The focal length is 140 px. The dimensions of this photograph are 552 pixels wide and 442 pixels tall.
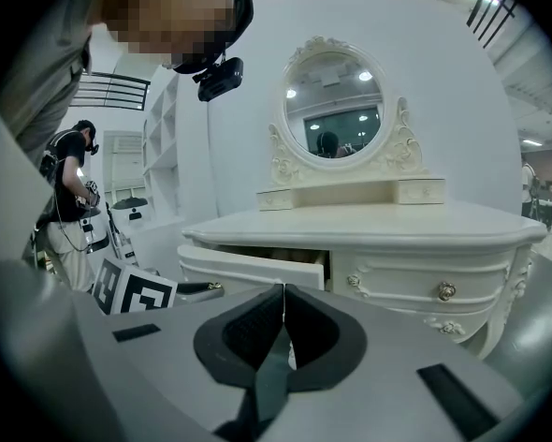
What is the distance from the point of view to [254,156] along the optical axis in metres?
0.736

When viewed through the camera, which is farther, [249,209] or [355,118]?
[249,209]

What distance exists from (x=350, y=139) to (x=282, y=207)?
0.414 m

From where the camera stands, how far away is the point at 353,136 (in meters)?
0.492

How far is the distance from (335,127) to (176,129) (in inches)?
36.11

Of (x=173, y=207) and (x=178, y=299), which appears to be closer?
(x=178, y=299)

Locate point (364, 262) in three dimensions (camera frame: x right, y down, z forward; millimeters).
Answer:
(145, 70, 205)

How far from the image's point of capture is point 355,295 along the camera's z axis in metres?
0.229

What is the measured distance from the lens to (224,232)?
0.331 m

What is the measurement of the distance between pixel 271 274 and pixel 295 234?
81mm

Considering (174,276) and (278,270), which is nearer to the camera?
(278,270)

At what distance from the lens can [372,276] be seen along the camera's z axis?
203 mm

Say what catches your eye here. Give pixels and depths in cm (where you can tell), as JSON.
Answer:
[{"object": "gold knob", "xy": [447, 292]}, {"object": "open drawer", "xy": [254, 266], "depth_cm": 22.9}]

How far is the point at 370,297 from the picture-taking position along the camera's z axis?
21.3 centimetres

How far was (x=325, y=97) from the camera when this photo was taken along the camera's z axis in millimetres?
499

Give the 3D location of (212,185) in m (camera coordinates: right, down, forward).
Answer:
(-0.454, -0.248, 0.953)

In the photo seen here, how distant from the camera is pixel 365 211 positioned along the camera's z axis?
34.6cm

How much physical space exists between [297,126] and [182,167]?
706mm
